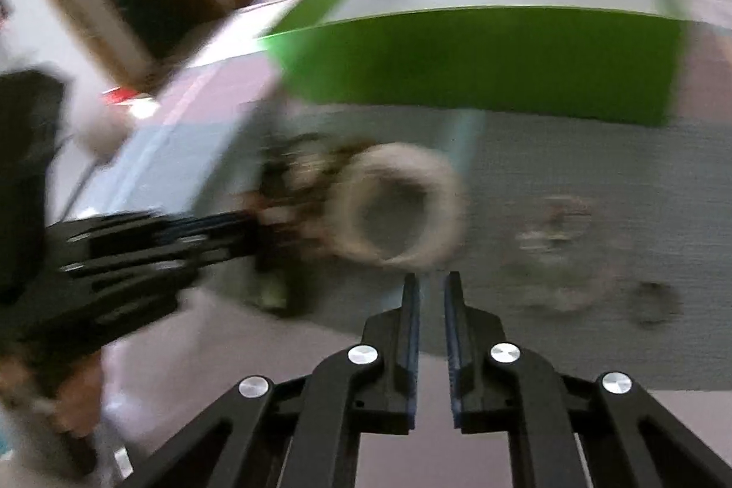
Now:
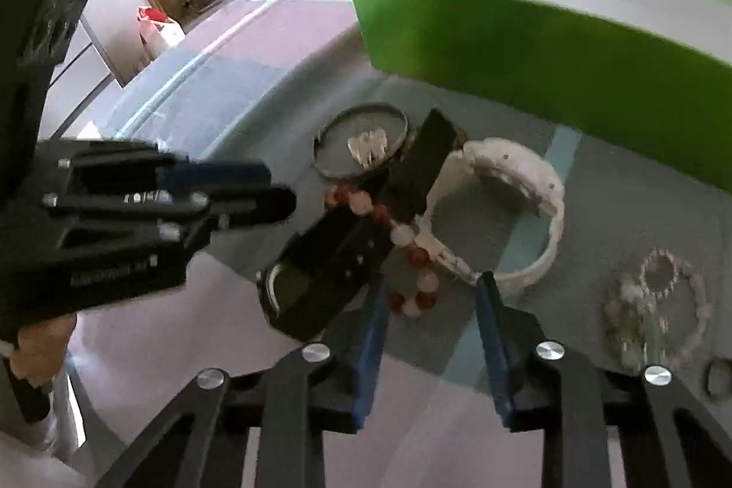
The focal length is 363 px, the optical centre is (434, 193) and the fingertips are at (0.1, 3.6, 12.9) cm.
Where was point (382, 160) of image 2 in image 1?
[308, 182]
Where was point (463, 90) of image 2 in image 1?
[384, 102]
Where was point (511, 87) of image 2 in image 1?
[425, 89]
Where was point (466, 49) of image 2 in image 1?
[377, 67]
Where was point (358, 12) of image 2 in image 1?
[279, 60]
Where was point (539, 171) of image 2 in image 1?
[428, 160]
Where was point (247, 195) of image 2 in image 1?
[226, 232]
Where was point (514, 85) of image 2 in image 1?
[426, 86]
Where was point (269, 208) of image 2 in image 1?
[247, 239]
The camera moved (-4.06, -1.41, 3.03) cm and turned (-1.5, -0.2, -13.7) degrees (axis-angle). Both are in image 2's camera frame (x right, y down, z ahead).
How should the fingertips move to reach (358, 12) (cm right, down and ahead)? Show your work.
Same point in image 1: (279, 60)
Lens distortion: too large to triangulate
Depth by eye ≈ 21.0 cm
Right of the camera ≈ -4.9 cm
Down from the camera ≈ -11.7 cm
Offset = (right, down, depth) - fingertips = (-4.9, -11.7, 21.0) - (0.1, 3.6, 12.9) = (-5.0, -15.3, 8.1) cm
If I closed now, would that point be between the fingertips? no
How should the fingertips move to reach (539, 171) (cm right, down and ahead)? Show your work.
Same point in image 1: (428, 160)
Lens distortion: small
Without the rotation = (428, 160) rotated by (1.5, 0.2, 13.7) degrees = (438, 150)
Parallax in x = 438 - 539 = -101 px
Pixels from centre = 438 - 434 = 4 px
Depth = (focal length * move right - pixels from centre * move ahead) / parallax = (363 * (-4.06) - 4 * 3.03) / (-101) = (-1473.78 - 12.12) / (-101) = -1485.9 / (-101) = 14.7 cm
Right of the camera = (x - centre x) * depth / focal length = (539 - 434) * 14.7 / 363 = 4.3 cm
Down from the camera = (y - centre y) * depth / focal length = (171 - 193) * 14.7 / 363 = -0.9 cm
Offset = (right, down, depth) - fingertips = (4.3, -0.9, 14.7) - (0.1, 3.6, 12.9) = (4.2, -4.5, 1.8) cm
If I closed now, would that point be between the fingertips? no
